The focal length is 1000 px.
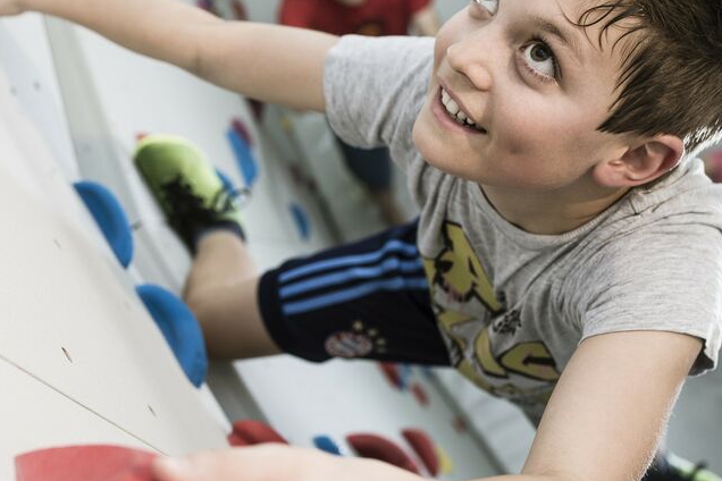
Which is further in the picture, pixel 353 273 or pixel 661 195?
pixel 353 273

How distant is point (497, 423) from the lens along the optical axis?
6.09 feet

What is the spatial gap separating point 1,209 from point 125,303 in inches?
7.7

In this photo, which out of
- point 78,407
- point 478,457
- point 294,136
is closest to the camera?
point 78,407

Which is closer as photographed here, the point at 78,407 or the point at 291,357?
the point at 78,407

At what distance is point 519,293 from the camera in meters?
0.87

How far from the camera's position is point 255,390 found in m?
1.14

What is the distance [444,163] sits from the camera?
2.35ft

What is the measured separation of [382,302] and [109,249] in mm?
321

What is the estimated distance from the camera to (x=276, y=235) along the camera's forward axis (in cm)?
164

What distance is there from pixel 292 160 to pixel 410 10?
0.41m

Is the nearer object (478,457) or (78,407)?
(78,407)

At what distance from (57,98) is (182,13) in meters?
0.27

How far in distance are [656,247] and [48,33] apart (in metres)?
0.75

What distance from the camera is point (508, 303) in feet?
2.94

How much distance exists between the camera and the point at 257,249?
1478mm

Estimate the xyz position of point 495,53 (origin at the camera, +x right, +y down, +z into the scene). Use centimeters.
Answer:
(9, -12, 67)

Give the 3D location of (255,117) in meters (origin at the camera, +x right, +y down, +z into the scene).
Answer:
(-0.22, -0.25, 2.04)

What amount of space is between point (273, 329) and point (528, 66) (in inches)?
21.3

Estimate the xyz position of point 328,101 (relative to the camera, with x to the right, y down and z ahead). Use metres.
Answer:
(-0.03, -0.12, 0.90)

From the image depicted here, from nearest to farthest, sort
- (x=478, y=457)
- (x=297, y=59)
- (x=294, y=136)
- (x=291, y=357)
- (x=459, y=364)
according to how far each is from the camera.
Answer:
1. (x=297, y=59)
2. (x=459, y=364)
3. (x=291, y=357)
4. (x=478, y=457)
5. (x=294, y=136)

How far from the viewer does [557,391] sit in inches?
25.6

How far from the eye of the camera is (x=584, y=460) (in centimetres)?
59
